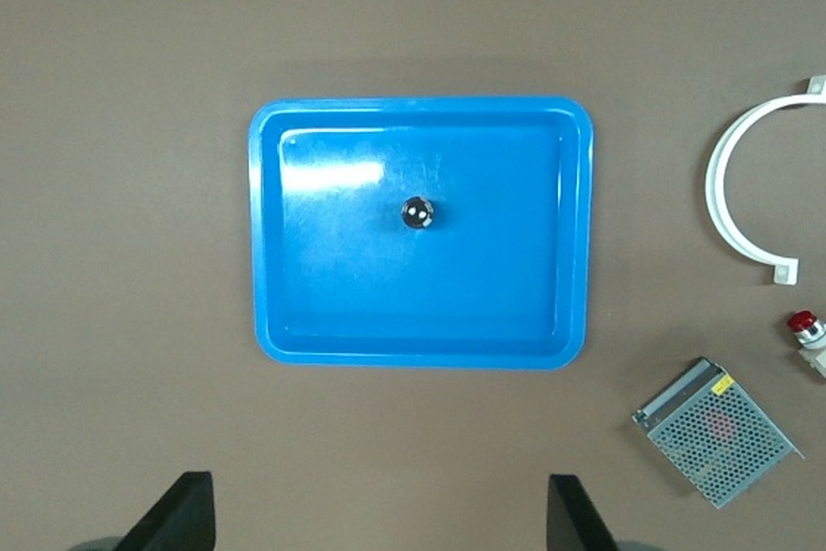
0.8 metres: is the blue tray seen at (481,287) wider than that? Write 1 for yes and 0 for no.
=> 0
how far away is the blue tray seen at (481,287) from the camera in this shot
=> Roughly 59 centimetres
